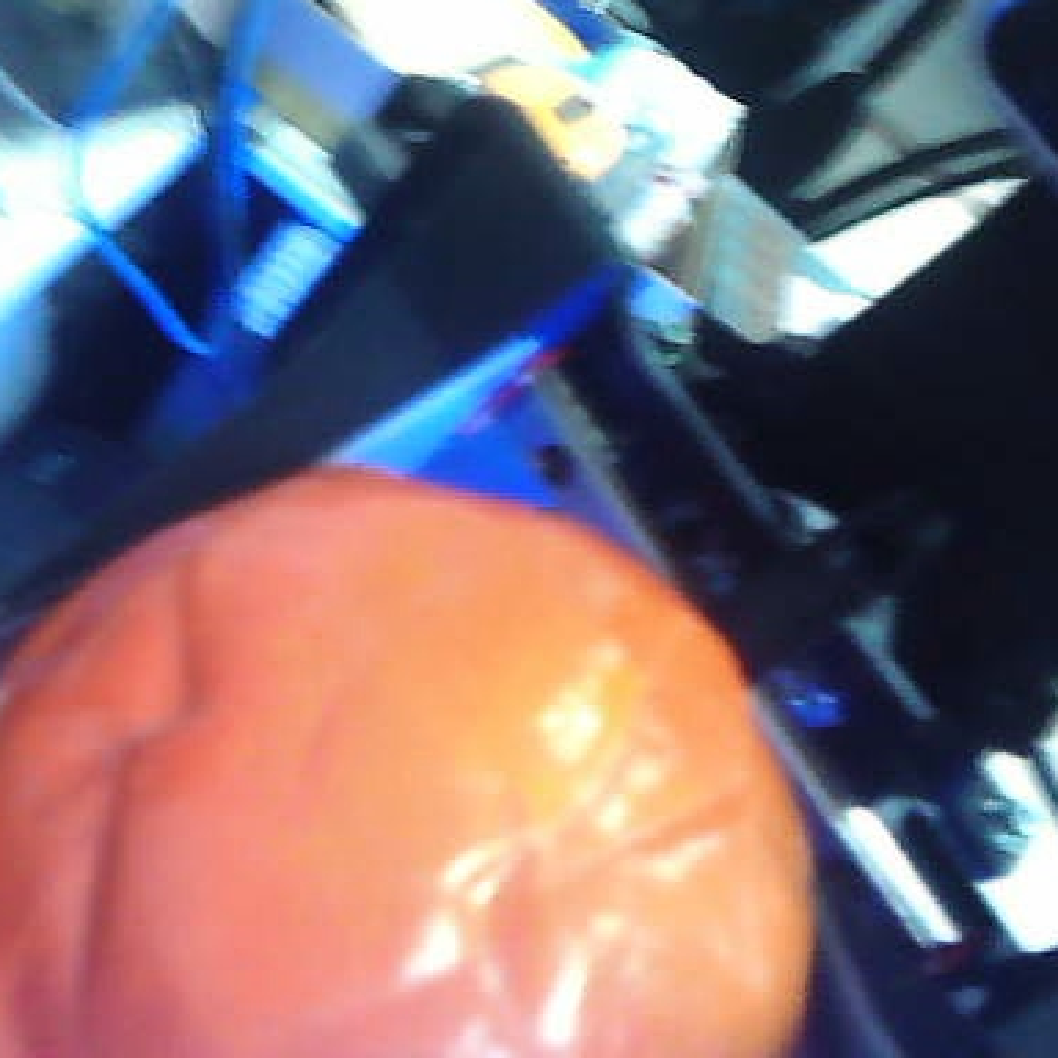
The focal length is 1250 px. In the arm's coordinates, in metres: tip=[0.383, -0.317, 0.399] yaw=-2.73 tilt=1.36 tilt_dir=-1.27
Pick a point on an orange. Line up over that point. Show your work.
Orange: at (356, 783)
Where the gripper would land: (312, 901)
Error right in the picture: about -0.006 m, after correcting for the viewing angle (in raw pixels, the point is right of the landing spot)
Error up in the picture: about -0.002 m
Picture right, in the arm's axes = (cos(yaw), sin(yaw)) = (cos(-2.73), sin(-2.73)) = (-0.916, -0.400)
Picture up, in the arm's axes = (-sin(yaw), cos(yaw)) = (0.400, -0.916)
Move = error right * picture right + error up * picture up = -0.006 * (-0.916, -0.400) + (-0.002) * (0.400, -0.916) = (0.005, 0.004) m
Target = tip + move = (0.383, -0.317) + (0.005, 0.004) = (0.388, -0.313) m
Length of the move = sqrt(0.005^2 + 0.004^2) = 0.006 m
Lined up to begin with (within 0.02 m)? 0.006 < 0.02, so yes
